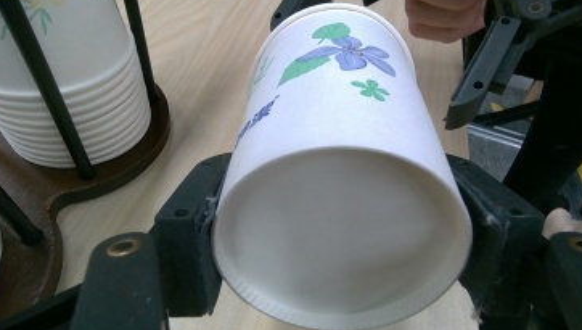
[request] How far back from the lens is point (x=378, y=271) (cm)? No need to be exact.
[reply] 7 cm
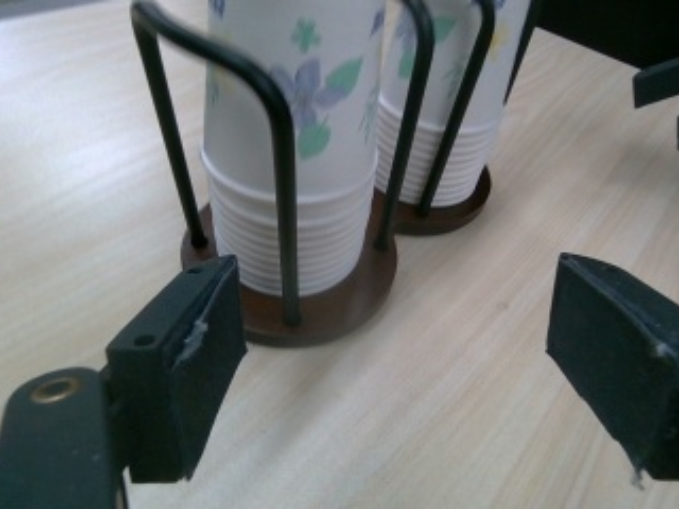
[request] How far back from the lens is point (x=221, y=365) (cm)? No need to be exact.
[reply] 9 cm
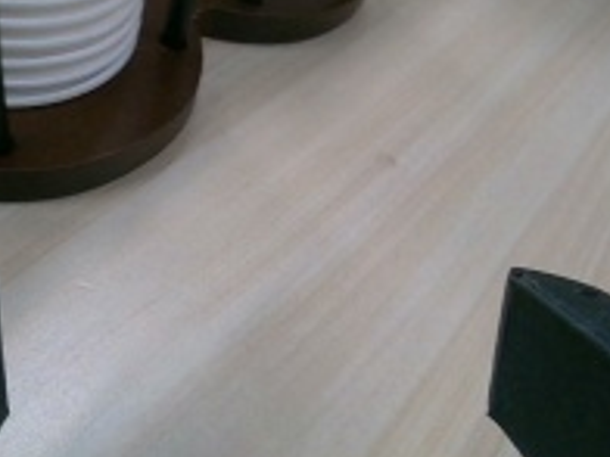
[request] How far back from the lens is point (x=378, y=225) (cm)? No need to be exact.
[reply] 19 cm
